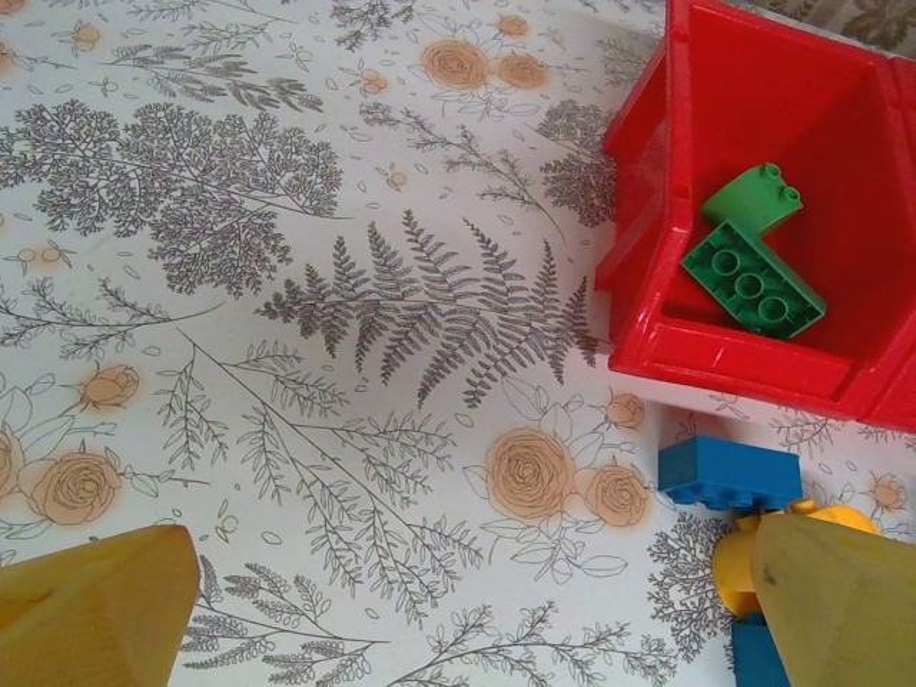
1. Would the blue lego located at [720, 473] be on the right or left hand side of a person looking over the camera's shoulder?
Right
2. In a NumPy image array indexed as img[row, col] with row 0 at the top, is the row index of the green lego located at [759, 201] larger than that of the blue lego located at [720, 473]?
No
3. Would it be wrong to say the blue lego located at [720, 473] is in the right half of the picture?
No
